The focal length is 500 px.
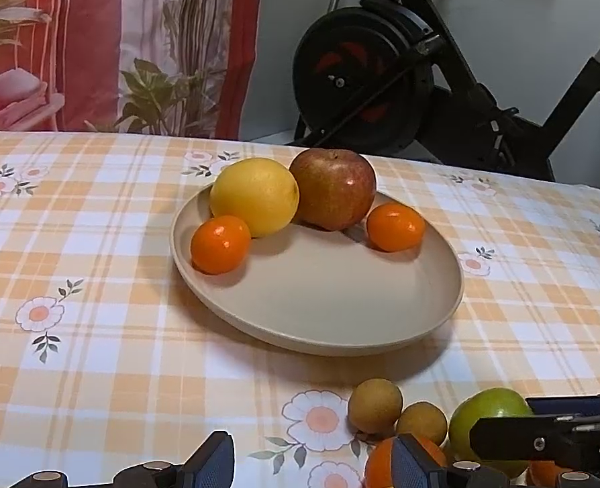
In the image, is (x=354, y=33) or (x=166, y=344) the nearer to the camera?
(x=166, y=344)

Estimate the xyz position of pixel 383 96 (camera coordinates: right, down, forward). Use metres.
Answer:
(0.235, -0.430, 1.393)

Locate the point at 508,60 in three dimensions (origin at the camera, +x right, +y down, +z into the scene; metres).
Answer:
(0.626, -0.586, 1.380)

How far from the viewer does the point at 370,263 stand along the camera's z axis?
0.364 m

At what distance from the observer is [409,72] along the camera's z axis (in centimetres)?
131.1

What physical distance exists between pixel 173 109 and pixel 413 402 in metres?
0.803

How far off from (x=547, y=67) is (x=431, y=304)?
1317mm

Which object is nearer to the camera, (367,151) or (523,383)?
(523,383)

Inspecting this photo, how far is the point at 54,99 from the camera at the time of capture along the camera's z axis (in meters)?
0.672

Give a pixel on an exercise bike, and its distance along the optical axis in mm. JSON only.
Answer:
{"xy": [455, 52], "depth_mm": 1231}

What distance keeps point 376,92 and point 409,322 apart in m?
1.191

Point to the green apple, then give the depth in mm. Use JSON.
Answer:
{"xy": [488, 408], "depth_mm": 212}

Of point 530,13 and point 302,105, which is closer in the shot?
point 530,13

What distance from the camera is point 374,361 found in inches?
11.32

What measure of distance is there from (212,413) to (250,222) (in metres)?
0.139

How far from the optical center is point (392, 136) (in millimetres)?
1438

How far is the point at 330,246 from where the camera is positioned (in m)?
0.372

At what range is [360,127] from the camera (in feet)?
4.900

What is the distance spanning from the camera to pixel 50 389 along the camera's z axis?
0.759 ft
